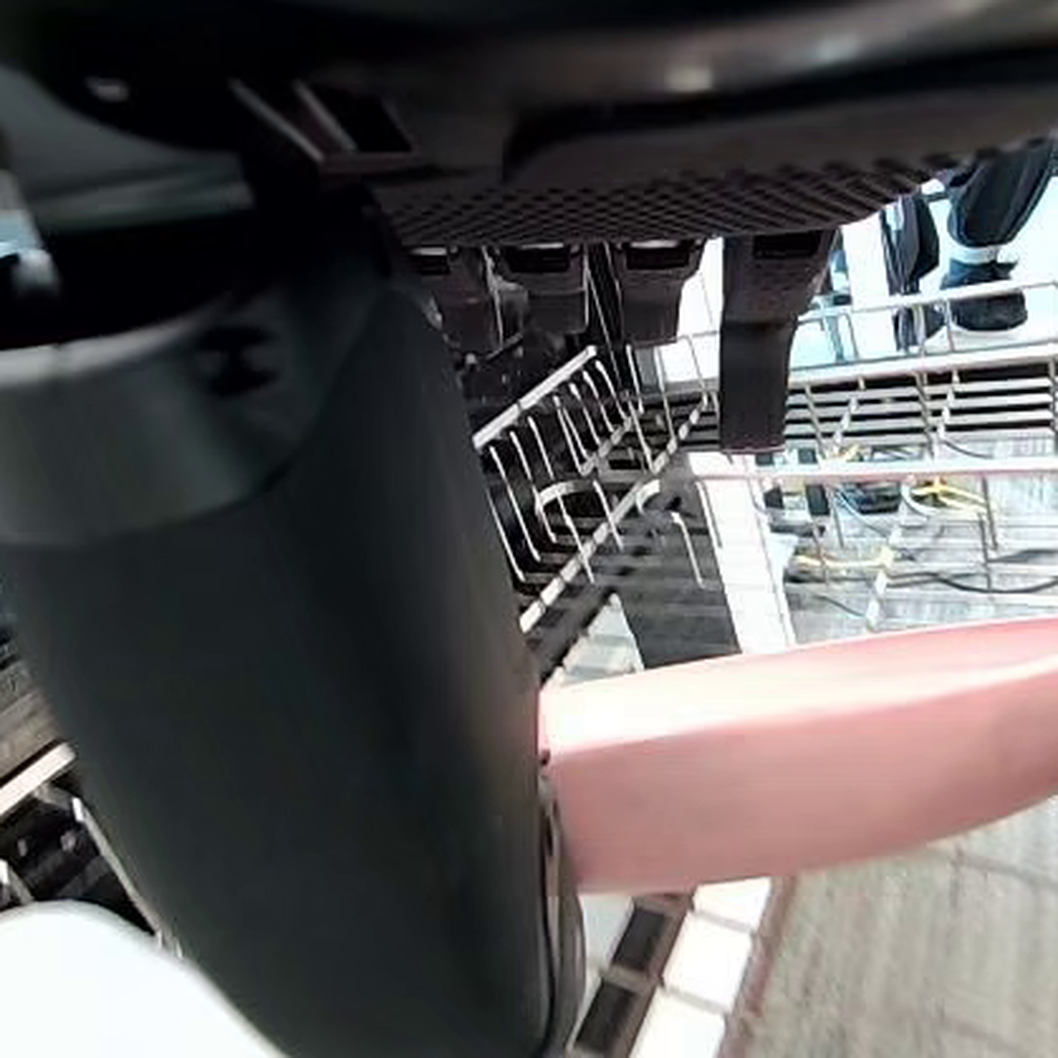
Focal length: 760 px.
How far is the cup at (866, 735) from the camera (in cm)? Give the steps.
Physical span ≈ 3.2 cm
Edges: (852, 640), (884, 855)
Apparent span = √((884 − 852)² + (855 − 640)²) = 217 px
Depth = focal length × physical span ÷ apparent span = 760 × 3.2 ÷ 217 = 11.2 cm
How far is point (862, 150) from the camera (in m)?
0.063
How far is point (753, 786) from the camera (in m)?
0.106
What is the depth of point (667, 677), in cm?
11.3
